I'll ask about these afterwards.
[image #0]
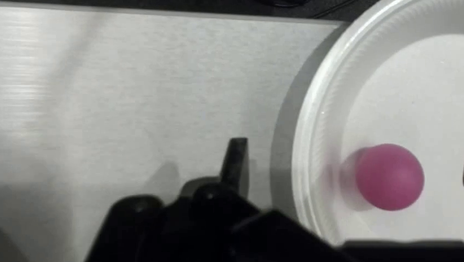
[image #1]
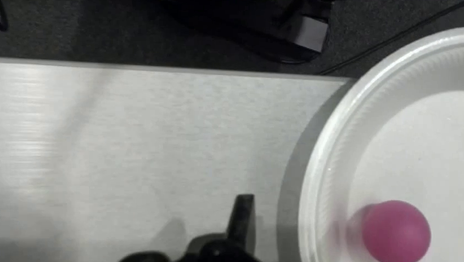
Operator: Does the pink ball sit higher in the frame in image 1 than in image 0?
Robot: no
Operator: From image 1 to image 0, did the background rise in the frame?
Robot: yes
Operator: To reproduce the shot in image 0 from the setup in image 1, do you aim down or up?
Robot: down
